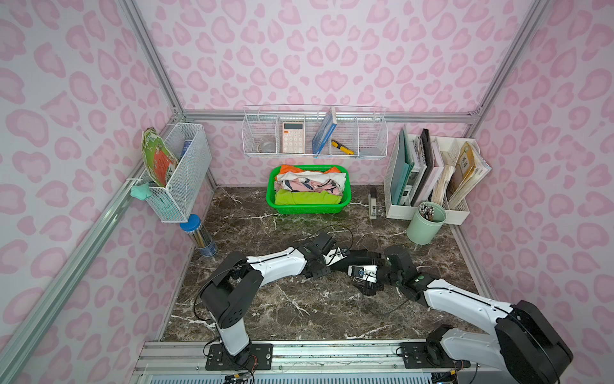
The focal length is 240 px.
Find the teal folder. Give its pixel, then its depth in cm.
(403, 168), 88.6 cm
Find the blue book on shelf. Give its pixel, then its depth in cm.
(321, 139), 91.8 cm
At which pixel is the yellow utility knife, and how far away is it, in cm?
(335, 144), 99.9 cm
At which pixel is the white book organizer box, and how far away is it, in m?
(420, 169), 0.939 m
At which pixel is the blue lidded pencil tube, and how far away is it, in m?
(199, 235), 0.876 m
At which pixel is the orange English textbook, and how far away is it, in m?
(466, 160), 1.012 m
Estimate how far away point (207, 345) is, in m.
0.744
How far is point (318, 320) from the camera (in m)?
0.823
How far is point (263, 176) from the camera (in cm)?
123.3
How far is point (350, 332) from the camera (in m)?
0.797
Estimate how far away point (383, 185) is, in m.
1.238
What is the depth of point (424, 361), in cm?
73.5
